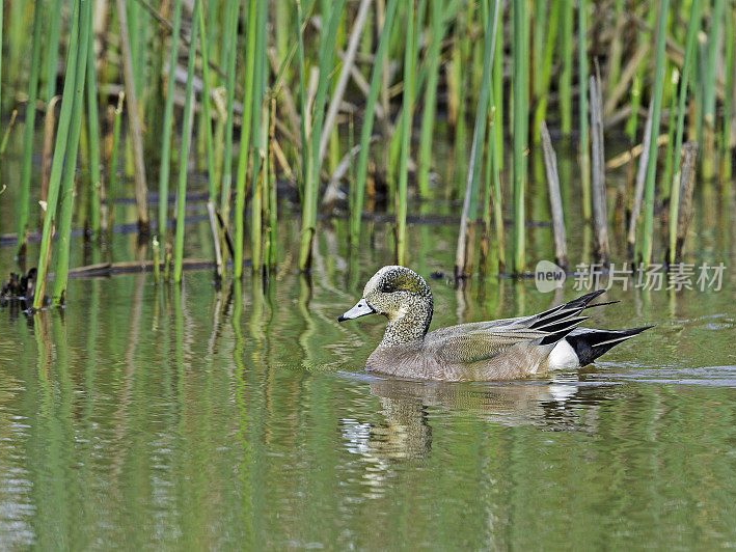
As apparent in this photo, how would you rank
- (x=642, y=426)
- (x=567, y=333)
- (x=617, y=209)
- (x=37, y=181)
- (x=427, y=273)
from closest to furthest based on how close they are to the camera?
1. (x=642, y=426)
2. (x=567, y=333)
3. (x=427, y=273)
4. (x=617, y=209)
5. (x=37, y=181)

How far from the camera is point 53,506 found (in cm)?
775

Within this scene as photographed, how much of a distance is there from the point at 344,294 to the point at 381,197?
5461mm

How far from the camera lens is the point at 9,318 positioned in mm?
13184

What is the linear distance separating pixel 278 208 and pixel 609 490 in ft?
39.7

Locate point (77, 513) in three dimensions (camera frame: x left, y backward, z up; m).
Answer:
(0.81, -7.64, -0.66)

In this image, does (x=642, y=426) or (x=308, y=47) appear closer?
(x=642, y=426)

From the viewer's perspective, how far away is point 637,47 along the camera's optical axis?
25.4 meters

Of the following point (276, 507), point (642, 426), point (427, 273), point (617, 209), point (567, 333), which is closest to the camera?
point (276, 507)

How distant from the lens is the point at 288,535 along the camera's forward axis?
729 centimetres

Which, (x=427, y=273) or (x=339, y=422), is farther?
(x=427, y=273)

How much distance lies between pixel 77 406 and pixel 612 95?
15052mm

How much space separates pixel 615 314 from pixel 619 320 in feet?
0.80

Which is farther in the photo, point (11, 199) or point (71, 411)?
point (11, 199)

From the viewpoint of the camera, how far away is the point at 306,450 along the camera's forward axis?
29.1 ft

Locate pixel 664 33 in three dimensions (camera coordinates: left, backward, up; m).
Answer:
(-1.46, -13.57, 1.19)

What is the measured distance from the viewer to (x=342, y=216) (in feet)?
64.5

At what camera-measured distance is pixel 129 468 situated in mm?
8472

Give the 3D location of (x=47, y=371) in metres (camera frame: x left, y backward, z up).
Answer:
(1.30, -11.12, -0.39)

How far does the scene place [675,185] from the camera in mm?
14714

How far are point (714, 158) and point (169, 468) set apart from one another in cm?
1350

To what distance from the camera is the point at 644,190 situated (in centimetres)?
1489

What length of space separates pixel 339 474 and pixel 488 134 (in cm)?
596
